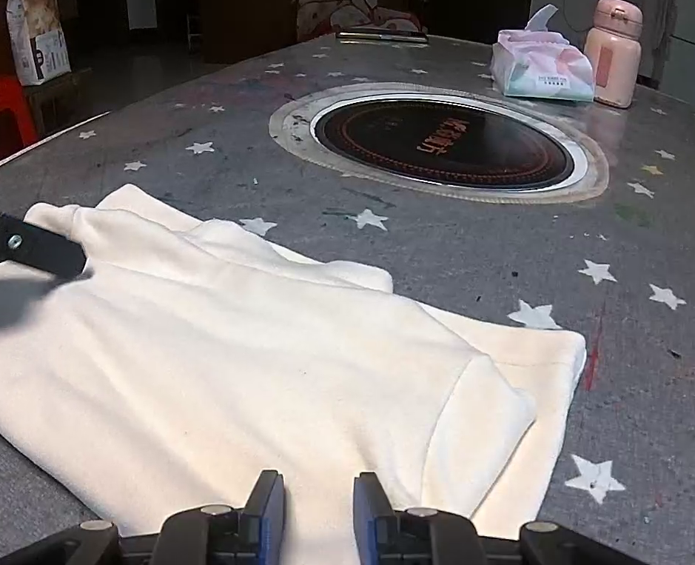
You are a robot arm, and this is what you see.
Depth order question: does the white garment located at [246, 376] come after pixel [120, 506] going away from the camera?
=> yep
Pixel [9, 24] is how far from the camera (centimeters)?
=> 169.7 centimeters
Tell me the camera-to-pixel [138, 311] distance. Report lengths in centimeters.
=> 20.5 centimeters
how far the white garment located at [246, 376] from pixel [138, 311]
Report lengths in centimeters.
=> 5.7 centimeters
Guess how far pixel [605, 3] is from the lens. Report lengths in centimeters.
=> 61.6 centimeters
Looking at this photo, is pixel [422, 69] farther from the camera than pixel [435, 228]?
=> yep
